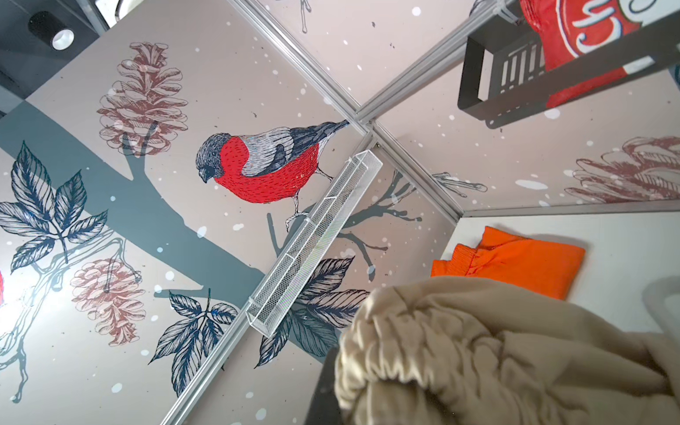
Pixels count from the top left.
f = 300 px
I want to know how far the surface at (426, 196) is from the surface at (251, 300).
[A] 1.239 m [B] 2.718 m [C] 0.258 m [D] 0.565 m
[D]
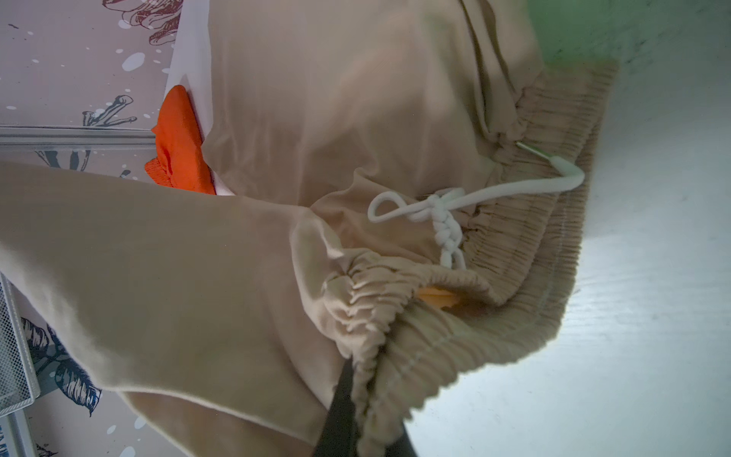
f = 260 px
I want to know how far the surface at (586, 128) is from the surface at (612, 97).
0.021 m
